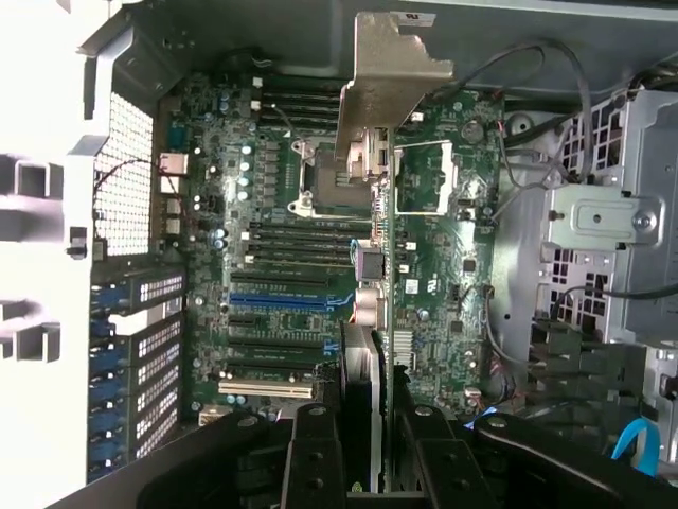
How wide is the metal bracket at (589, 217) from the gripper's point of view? Roughly 47 mm.
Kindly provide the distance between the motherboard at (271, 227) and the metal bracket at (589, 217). Roughly 261 mm.
